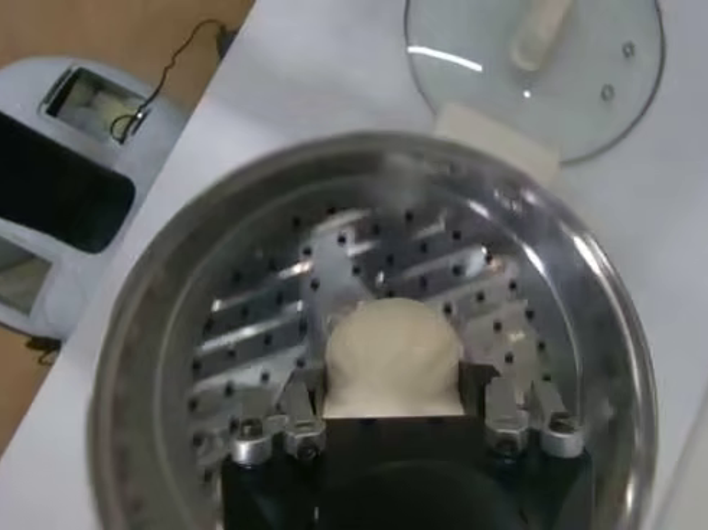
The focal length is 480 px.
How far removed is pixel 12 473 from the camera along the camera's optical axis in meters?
0.451

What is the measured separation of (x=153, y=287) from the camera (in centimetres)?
26.7

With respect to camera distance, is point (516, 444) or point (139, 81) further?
point (139, 81)

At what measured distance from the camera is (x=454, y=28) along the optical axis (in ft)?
1.654

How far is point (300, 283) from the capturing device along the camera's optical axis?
0.324m

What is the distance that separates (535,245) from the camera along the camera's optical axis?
0.980ft

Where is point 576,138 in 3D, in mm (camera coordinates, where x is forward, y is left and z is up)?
(488, -233, 132)

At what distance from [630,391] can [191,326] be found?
263mm

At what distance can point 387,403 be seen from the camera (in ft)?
0.727

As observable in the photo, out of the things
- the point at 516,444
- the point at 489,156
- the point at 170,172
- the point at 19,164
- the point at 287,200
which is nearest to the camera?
the point at 516,444

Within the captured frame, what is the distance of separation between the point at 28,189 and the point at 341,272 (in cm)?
77.8

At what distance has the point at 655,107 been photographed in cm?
49.6

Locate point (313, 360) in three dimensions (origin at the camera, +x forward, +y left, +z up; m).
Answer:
(0.317, 0.026, -0.063)

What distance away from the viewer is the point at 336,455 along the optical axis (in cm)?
15.1

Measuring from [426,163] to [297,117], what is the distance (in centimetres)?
25.9

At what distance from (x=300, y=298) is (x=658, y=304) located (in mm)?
375

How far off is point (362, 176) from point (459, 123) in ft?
0.225

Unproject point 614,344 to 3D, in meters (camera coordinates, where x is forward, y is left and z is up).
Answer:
(0.254, -0.144, -0.044)

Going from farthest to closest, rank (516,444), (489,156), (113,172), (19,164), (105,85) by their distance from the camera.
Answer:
1. (105,85)
2. (113,172)
3. (19,164)
4. (489,156)
5. (516,444)

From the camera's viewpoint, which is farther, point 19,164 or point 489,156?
point 19,164

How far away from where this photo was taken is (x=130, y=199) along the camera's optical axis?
3.209 feet

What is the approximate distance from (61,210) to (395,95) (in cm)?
71.6

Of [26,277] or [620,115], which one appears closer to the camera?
[620,115]
